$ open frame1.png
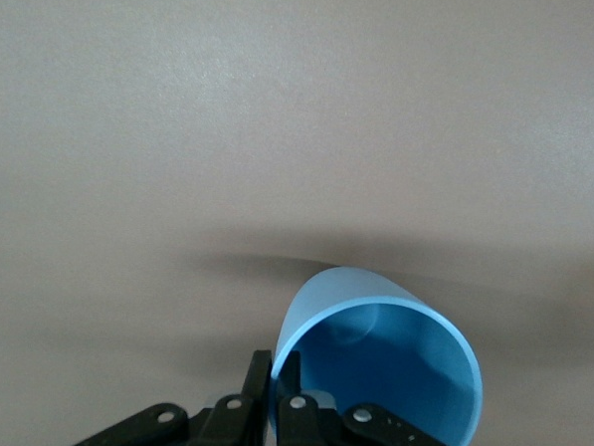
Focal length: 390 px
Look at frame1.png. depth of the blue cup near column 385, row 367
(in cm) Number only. 21.0
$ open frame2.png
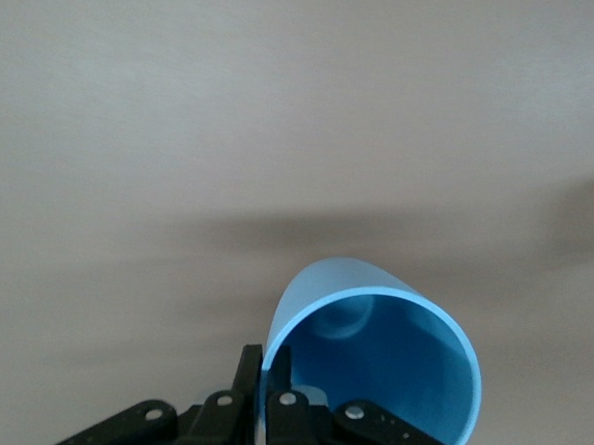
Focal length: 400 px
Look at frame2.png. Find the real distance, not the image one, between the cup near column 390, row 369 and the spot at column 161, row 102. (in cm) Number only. 24.1
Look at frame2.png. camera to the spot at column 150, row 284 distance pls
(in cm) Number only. 32.6
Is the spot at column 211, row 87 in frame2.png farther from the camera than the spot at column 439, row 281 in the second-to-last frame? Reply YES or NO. YES.
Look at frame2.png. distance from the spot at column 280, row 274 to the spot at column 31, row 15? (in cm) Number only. 26.3
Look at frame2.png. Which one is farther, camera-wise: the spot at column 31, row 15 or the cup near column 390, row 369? spot at column 31, row 15
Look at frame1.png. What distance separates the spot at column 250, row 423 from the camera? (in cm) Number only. 11.3
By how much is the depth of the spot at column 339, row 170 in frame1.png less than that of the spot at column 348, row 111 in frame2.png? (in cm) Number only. 8.9
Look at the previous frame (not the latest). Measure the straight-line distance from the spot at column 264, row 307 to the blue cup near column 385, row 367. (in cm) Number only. 8.1
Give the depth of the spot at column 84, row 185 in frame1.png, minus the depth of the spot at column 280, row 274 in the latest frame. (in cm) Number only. -11.3
